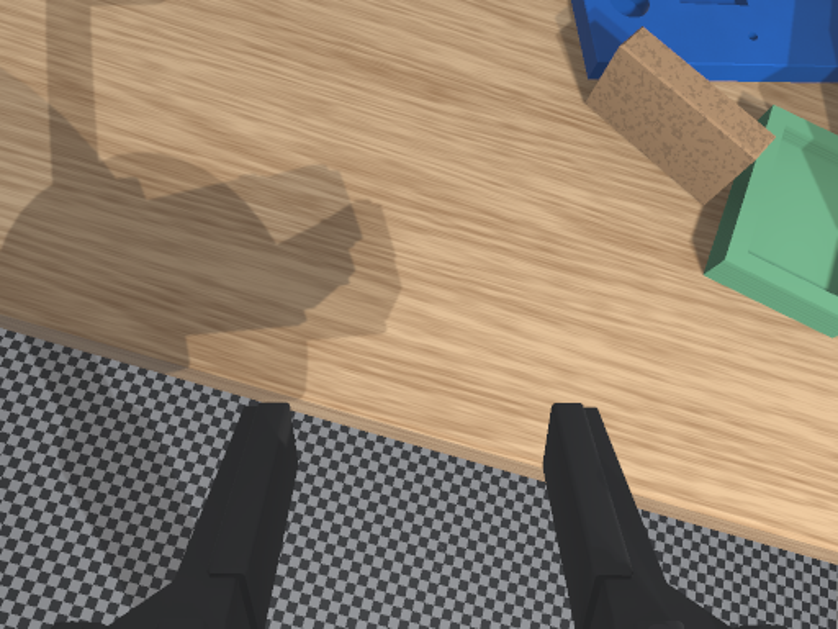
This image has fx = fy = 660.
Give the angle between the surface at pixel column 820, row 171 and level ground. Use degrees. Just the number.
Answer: 0
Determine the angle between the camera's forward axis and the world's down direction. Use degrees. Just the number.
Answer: 21
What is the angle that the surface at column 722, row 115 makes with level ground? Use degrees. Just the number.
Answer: 1
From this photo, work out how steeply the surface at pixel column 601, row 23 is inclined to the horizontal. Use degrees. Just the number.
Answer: 0
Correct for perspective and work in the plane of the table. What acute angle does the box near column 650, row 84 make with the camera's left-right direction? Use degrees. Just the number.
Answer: 44
